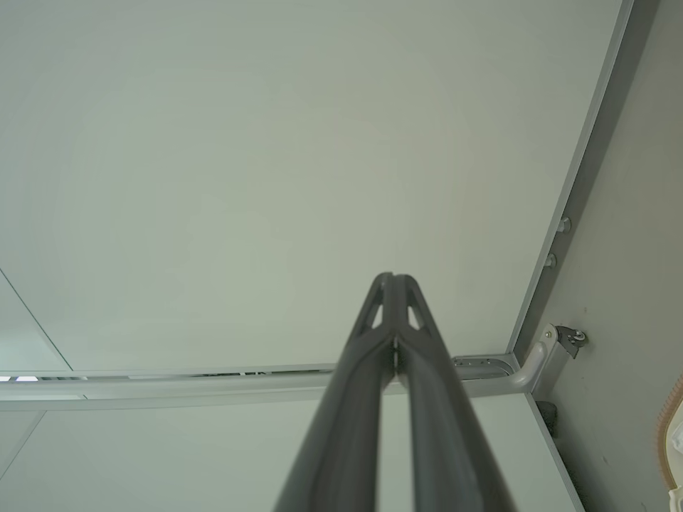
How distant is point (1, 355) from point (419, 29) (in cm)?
115.1

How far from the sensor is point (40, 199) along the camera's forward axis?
2.198 ft

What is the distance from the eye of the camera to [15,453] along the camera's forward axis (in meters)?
0.744

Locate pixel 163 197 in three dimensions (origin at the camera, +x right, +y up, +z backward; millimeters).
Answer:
(-319, 106, -666)

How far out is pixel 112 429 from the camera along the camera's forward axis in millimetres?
783

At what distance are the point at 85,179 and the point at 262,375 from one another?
0.567m

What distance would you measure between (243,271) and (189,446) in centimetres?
37.5

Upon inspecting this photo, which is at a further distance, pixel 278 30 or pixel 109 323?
pixel 109 323

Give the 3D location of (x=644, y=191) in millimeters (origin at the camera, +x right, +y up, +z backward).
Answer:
(500, 107, -512)

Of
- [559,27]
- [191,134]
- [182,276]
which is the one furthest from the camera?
[182,276]

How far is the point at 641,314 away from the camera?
0.525 meters

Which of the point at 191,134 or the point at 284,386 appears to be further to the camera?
the point at 284,386

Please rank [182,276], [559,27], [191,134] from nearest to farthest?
[559,27] → [191,134] → [182,276]

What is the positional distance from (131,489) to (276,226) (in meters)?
0.565

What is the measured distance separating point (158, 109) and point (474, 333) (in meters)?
0.811

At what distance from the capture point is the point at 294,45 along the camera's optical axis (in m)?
0.527

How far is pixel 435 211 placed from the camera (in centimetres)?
67.0

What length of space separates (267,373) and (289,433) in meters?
0.216

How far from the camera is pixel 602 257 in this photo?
61.6 cm

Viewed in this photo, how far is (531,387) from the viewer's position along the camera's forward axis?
0.759m

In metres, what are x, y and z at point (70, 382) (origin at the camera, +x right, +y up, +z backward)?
(-0.639, -0.301, -0.878)

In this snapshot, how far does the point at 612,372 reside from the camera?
0.591 meters

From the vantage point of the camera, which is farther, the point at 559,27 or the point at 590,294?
the point at 590,294
